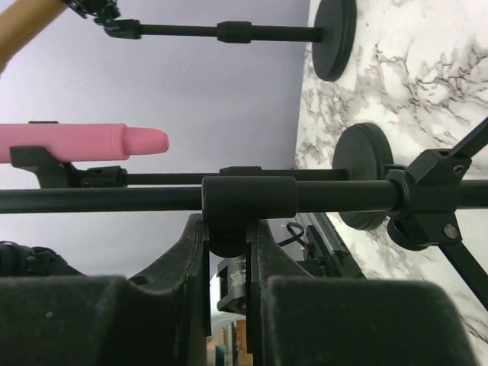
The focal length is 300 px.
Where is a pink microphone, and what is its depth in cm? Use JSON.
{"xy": [70, 142], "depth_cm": 24.3}
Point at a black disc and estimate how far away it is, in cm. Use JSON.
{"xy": [363, 152], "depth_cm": 27.9}
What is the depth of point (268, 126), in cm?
60.8
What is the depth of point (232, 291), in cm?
37.0
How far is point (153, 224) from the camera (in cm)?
69.6
